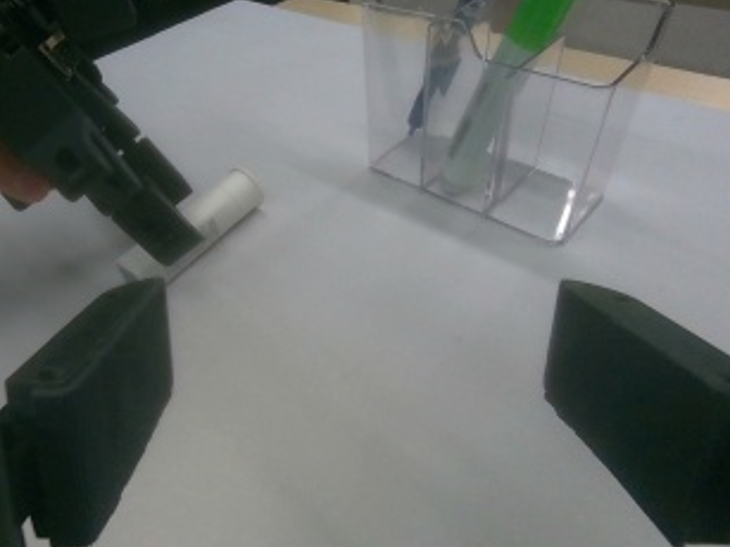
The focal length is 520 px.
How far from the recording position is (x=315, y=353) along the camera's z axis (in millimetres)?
231

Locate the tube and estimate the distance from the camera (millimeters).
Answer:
(217, 205), 277 millimeters

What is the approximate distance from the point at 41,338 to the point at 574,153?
26.4 cm

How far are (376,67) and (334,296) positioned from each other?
12.5 centimetres

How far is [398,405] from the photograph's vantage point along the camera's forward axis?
0.212 m

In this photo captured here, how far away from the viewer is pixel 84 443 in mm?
61

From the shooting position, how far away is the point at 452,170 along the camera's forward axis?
0.286 metres

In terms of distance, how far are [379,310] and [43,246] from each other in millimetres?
202

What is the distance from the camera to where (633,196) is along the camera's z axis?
0.997ft

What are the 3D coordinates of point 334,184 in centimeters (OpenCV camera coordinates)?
(-2.0, -5.5, 32.1)

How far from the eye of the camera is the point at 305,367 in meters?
0.226

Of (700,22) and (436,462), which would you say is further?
(700,22)

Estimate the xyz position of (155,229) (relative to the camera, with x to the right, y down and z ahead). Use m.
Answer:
(-0.095, -0.020, 0.227)

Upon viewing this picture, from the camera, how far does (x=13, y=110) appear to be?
178 millimetres

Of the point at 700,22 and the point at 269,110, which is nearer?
the point at 269,110

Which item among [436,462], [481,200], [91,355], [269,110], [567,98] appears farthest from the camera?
[269,110]

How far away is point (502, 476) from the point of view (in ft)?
0.628

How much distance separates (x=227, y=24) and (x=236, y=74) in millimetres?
126
